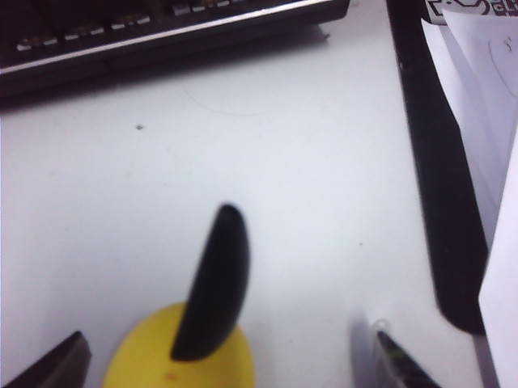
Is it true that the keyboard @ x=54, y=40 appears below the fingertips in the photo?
no
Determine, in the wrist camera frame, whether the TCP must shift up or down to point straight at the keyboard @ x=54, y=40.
up
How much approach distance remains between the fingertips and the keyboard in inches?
around 3.7 in
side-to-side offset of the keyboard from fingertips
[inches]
left 3.0 in
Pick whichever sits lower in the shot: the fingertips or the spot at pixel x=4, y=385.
the spot at pixel x=4, y=385
